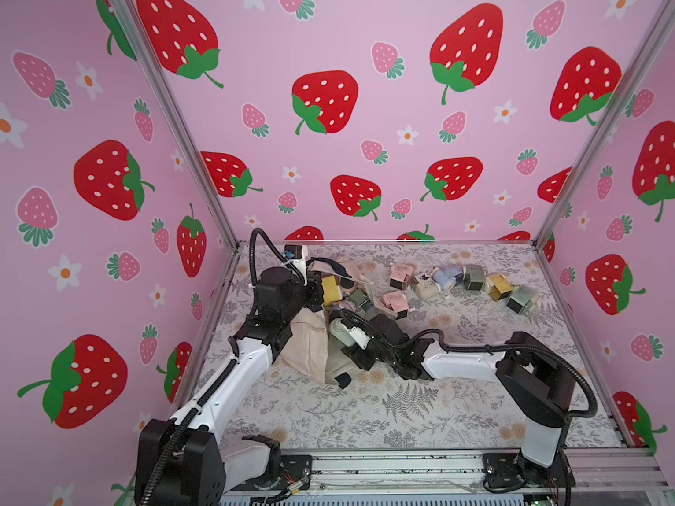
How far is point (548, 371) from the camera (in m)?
0.51
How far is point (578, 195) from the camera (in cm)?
106.6
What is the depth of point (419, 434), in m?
0.81
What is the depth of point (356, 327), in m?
0.76
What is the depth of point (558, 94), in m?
0.85
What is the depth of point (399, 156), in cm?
100.4
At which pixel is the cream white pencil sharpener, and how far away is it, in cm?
(426, 287), 105.4 cm
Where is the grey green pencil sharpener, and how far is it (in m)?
(474, 276), 1.062 m
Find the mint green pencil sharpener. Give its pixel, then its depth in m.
(523, 300), 1.006 m
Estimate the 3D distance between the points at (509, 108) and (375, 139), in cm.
38.2
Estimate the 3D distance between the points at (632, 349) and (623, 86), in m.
0.68
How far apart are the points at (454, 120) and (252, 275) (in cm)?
71.8
